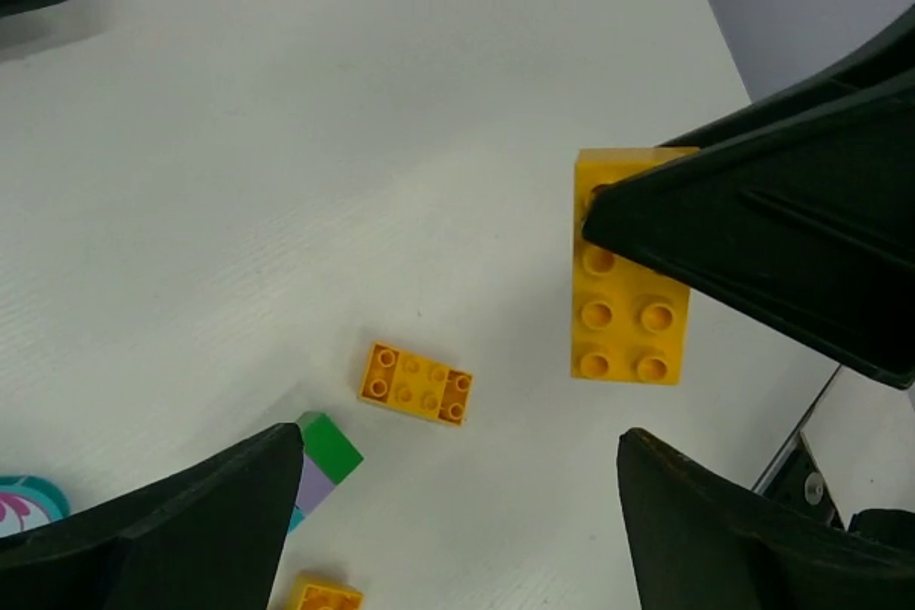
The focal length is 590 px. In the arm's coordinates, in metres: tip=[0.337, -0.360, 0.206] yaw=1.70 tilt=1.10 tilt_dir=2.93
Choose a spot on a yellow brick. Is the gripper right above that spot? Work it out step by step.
Yellow brick: at (628, 316)
Going straight down, the gripper lands at: (275, 438)
Gap right in the image ≈ 0.039 m
Gap up in the image ≈ 0.032 m
Image right, in the arm's axes = (cos(yaw), sin(yaw)) = (cos(1.70), sin(1.70)) = (-0.129, 0.992)
Image up, in the arm's axes = (-sin(yaw), cos(yaw)) = (-0.992, -0.129)
Move = gap right × image right + gap up × image up = 0.039 × (-0.129, 0.992) + 0.032 × (-0.992, -0.129) = (-0.037, 0.035) m
Target = tip + move = (0.337, -0.360) + (-0.037, 0.035) = (0.300, -0.325) m
Distance to move = √((-0.037)² + 0.035²) = 0.051 m
Lined up (within 0.02 m)? 0.051 ≥ 0.02, so no
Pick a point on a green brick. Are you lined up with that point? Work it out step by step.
Green brick: at (329, 449)
Going straight down, the gripper lands at: (275, 438)
Gap right in the image ≈ 0.017 m
Gap up in the image ≈ -0.005 m
Image right, in the arm's axes = (cos(yaw), sin(yaw)) = (cos(1.70), sin(1.70)) = (-0.129, 0.992)
Image up, in the arm's axes = (-sin(yaw), cos(yaw)) = (-0.992, -0.129)
Move = gap right × image right + gap up × image up = 0.017 × (-0.129, 0.992) + (-0.005) × (-0.992, -0.129) = (0.003, 0.018) m
Target = tip + move = (0.337, -0.360) + (0.003, 0.018) = (0.340, -0.342) m
Distance to move = √(0.003² + 0.018²) = 0.018 m
Lined up (within 0.02 m)? 0.018 < 0.02, so yes
